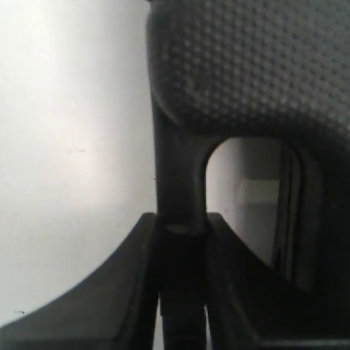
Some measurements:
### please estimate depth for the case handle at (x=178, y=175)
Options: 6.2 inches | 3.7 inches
3.7 inches

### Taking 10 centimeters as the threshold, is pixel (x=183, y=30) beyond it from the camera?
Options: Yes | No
No

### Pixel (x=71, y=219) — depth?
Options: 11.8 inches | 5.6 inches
5.6 inches

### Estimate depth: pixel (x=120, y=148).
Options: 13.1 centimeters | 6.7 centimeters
13.1 centimeters

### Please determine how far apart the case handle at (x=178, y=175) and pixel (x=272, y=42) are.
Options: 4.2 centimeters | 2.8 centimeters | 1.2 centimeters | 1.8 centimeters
4.2 centimeters

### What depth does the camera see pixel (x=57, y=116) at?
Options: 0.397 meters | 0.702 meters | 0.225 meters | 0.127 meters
0.127 meters

